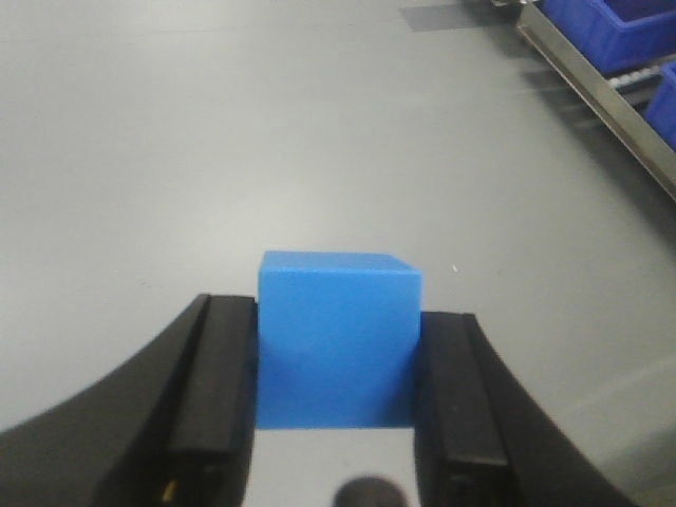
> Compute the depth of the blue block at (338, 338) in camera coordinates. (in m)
roughly 0.104 metres
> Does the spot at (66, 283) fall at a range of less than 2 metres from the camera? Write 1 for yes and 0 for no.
1
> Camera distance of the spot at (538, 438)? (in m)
roughly 0.076 metres
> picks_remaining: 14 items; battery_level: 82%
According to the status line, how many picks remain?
14 items
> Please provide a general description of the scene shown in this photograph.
A robotic gripper with dark fingers holds a bright blue block above a smooth, pale grey surface. In the upper right corner, blue containers are visible beside a metallic rail. The rest of the surface is largely empty.
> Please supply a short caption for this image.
Gripper holding a blue block
